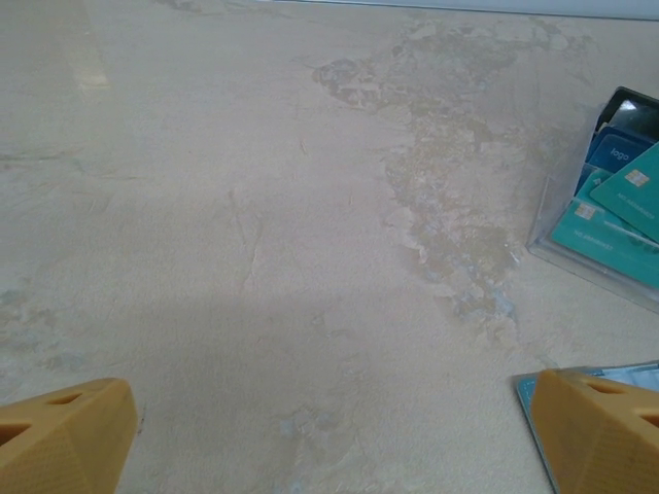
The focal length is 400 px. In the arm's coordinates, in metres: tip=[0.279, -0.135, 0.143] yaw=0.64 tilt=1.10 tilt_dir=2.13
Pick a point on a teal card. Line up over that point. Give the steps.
Teal card: at (630, 195)
Where the gripper would land: (289, 470)
Error right in the picture ≈ 0.215 m
Error up in the picture ≈ 0.158 m
Picture right, in the arm's axes = (cos(yaw), sin(yaw)) = (cos(0.64), sin(0.64)) = (0.802, 0.597)
Picture up, in the arm's axes = (-sin(yaw), cos(yaw)) = (-0.597, 0.802)
Move = error right × picture right + error up × picture up = 0.215 × (0.802, 0.597) + 0.158 × (-0.597, 0.802) = (0.078, 0.255) m
Target = tip + move = (0.279, -0.135) + (0.078, 0.255) = (0.357, 0.120) m
Length of the move = √(0.078² + 0.255²) = 0.267 m
Already lined up (within 0.02 m)? 0.267 ≥ 0.02, so no
